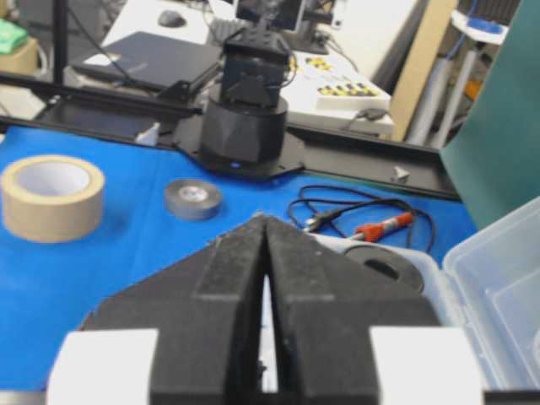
Q: How much distance separates the camera from point (276, 240)? Reply in plain English.
A: Along the camera's viewing axis, point (276, 240) is 12.5 cm out.
Q: closer to camera: point (396, 358) or point (499, 112)? Reply in plain English.
A: Comparing point (396, 358) with point (499, 112), the nearer to the camera is point (396, 358).
Q: Judging by depth only, is point (241, 193) nearer to the viewer than point (197, 110)? Return a boolean.
A: True
Q: What's the depth of point (249, 79) in this frame? Reply in plain English.
A: Point (249, 79) sits 72.3 cm from the camera.
Q: What is the distance between point (197, 110) and point (249, 79), measured point to point? Reply in plain English.
A: Point (197, 110) and point (249, 79) are 21.8 cm apart.
Q: What's the depth of point (210, 96) in this frame? Reply in plain English.
A: The z-distance from the camera to point (210, 96) is 75.6 cm.
Q: What's the spatial distance between point (276, 240) and point (499, 112)? Reply in plain English.
A: The 3D distance between point (276, 240) and point (499, 112) comes to 73.0 cm.
